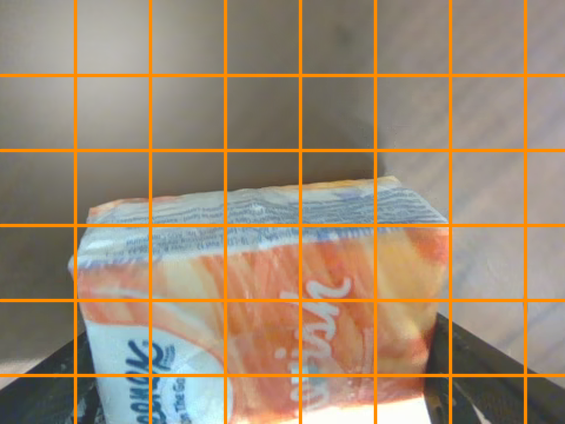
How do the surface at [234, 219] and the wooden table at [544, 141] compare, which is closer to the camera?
It's the surface at [234, 219].
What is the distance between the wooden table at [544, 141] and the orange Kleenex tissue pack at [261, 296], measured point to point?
Looks like 9.8 cm.
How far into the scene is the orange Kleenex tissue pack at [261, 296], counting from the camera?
Looks like 7.0 cm.
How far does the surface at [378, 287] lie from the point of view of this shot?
Close to 7.4 cm.
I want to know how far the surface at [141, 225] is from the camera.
It's about 7.5 cm away.
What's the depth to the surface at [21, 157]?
Somewhere near 7.6 cm.
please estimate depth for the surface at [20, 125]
About 7.4 cm from the camera.
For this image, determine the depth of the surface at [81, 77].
7.4 cm from the camera.
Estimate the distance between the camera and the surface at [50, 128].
Around 7.6 cm.
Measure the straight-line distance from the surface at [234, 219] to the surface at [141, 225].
Around 1.9 cm.
